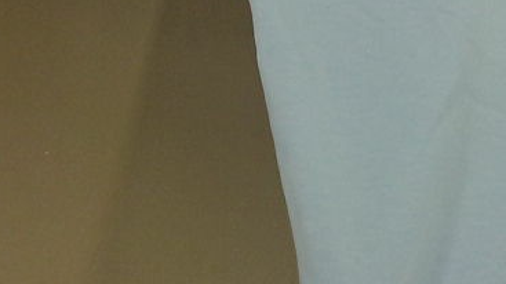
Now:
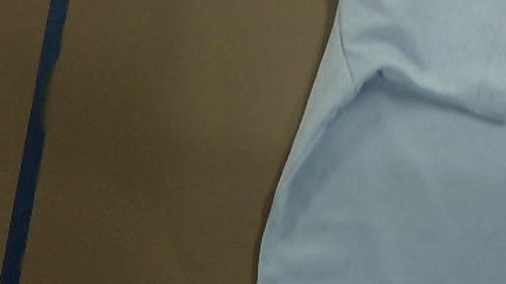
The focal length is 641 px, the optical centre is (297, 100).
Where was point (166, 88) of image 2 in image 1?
out of view
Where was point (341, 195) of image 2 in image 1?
out of view
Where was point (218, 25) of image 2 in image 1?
out of view
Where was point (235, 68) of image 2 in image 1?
out of view
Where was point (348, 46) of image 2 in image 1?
out of view
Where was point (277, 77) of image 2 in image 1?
out of view
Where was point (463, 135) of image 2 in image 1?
out of view
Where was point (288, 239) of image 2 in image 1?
out of view
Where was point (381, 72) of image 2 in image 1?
out of view
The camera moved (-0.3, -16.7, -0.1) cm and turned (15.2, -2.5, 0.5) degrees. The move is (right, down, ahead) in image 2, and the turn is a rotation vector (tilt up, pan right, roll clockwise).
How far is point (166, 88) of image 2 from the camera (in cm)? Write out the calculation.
In image 1: out of view, so can't triangulate
Estimated depth: about 34.1 cm
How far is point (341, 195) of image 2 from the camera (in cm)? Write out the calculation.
In image 1: out of view, so can't triangulate
Estimated depth: about 33.8 cm
